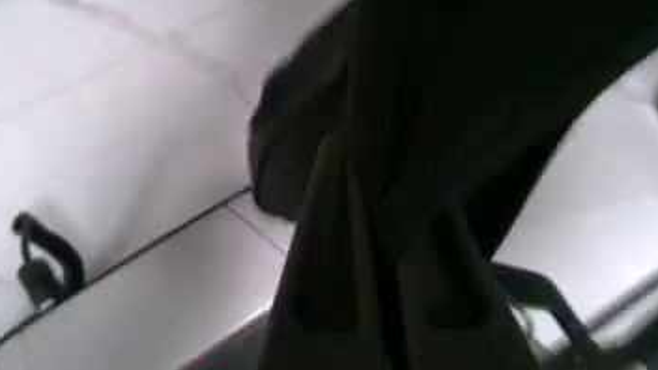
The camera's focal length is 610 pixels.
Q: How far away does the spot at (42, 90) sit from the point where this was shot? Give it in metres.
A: 0.719
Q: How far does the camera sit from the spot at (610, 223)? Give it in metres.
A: 0.826
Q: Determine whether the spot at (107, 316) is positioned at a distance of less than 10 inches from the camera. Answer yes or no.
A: No.
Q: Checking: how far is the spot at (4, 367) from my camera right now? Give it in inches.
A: 17.0
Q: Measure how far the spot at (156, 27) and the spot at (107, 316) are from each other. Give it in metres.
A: 0.432
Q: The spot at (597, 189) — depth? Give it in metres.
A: 0.829
